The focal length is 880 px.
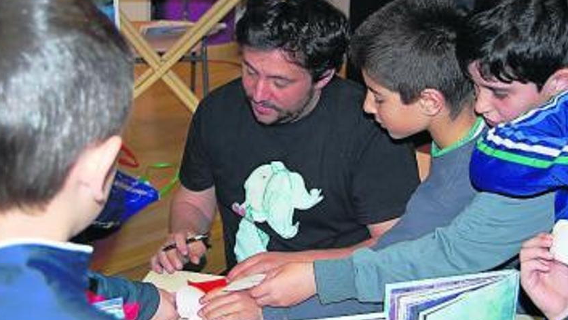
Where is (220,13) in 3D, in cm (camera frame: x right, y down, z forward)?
(-25, -57, 341)

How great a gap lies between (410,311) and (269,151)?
2.22 feet

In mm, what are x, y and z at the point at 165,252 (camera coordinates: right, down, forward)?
(-212, 165, 1570)

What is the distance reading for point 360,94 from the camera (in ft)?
5.68

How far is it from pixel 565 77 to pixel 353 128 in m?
0.48

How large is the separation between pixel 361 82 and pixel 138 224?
1195mm

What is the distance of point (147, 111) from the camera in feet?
14.3

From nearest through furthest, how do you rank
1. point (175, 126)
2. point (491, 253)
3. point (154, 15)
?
1. point (491, 253)
2. point (175, 126)
3. point (154, 15)

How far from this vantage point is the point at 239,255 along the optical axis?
178cm

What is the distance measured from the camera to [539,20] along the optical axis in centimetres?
130

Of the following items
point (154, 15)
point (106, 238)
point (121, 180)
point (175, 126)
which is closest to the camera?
point (121, 180)

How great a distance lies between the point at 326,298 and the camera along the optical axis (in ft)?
4.43

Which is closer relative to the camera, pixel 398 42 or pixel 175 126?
pixel 398 42

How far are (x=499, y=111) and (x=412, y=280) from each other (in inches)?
11.4

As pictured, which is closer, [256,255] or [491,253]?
[491,253]

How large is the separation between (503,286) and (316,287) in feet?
1.06

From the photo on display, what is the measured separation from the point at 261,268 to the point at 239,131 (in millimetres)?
355

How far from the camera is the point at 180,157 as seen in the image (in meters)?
3.65

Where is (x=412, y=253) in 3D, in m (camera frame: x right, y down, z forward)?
(0.20, 0.14, 1.35)

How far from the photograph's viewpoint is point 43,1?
2.50 feet

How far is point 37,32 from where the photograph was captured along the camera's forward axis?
2.40ft

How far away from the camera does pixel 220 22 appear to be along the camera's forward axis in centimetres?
408
